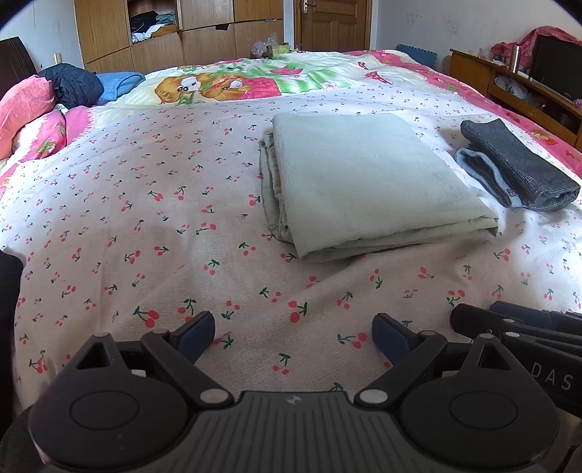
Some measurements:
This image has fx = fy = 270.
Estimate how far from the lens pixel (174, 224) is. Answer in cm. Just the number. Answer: 23.3
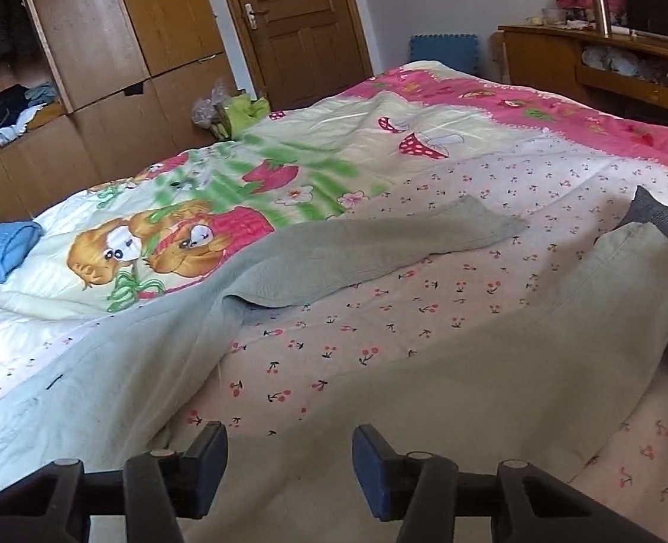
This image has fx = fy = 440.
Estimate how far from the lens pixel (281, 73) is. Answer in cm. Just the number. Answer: 268.8
